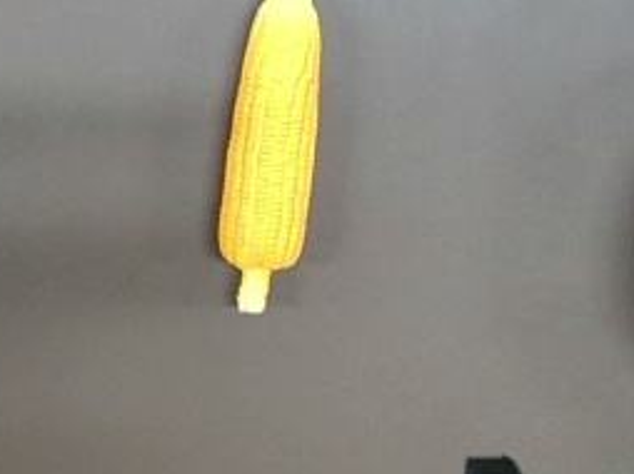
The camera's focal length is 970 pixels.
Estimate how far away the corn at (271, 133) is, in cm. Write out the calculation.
Actual size: about 4.8 cm
Endpoints: (232, 129), (316, 139)
Size in the image = sqrt((316 - 232)^2 + (139 - 129)^2) = 85 px
Depth = focal length * actual size / size in the image = 970 * 4.8 / 85 = 54.8 cm
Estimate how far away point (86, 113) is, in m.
0.584
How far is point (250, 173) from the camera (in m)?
0.545
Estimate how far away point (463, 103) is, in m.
0.584
